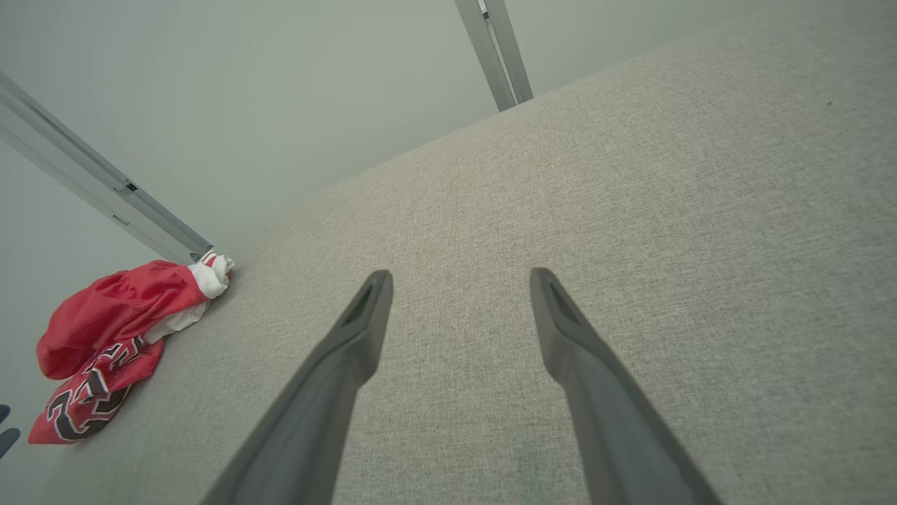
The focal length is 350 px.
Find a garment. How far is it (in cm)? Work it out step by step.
Pixel: (101, 342)
Edges: (69, 297), (153, 370)
Apparent size = sqrt((153 - 69)^2 + (370 - 297)^2) = 111 px
Physical size ≈ 12.4 cm
Depth = focal length * physical size / apparent size = 350 * 12.4 / 111 = 39.1 cm
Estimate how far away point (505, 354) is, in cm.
20.0
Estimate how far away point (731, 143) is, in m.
0.223
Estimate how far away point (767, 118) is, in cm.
22.3
